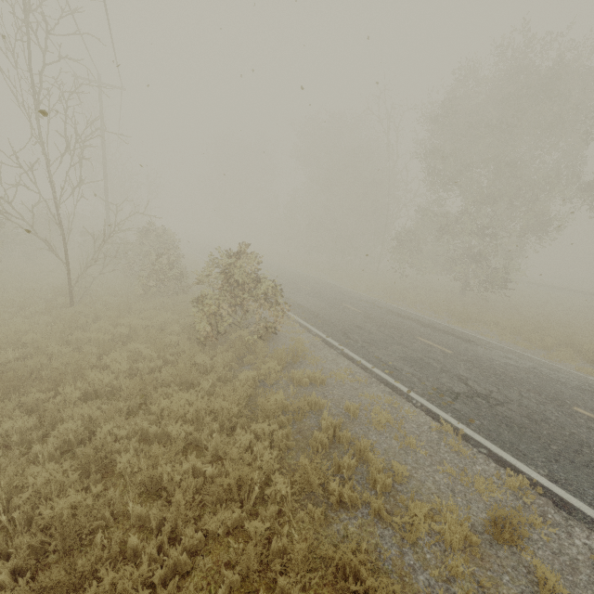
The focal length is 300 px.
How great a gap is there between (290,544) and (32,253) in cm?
2382

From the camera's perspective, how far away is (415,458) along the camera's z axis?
5.72 metres

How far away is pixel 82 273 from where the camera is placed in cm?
1087

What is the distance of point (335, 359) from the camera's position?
31.8 ft

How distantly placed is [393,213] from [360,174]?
7.66 metres

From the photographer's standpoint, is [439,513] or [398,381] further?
[398,381]

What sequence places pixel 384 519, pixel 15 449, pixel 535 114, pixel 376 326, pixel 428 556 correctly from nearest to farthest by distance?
1. pixel 428 556
2. pixel 384 519
3. pixel 15 449
4. pixel 376 326
5. pixel 535 114

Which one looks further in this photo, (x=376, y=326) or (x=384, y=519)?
(x=376, y=326)

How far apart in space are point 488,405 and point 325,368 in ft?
14.1

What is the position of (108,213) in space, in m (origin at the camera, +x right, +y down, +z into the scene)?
(-13.59, -5.98, 21.38)

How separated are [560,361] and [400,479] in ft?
35.6

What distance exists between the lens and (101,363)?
7.46 m

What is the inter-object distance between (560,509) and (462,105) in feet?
80.8

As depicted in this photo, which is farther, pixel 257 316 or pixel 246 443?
pixel 257 316

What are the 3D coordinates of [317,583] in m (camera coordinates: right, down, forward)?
(0.26, 3.57, 3.71)

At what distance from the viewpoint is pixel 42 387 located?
6395mm

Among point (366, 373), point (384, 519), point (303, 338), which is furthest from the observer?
point (303, 338)

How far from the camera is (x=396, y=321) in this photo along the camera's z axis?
1391 centimetres

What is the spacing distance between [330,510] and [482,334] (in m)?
12.5

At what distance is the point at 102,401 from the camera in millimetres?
6375

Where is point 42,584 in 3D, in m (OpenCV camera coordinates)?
(-2.56, 2.88, 2.98)

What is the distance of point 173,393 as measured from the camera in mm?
6910
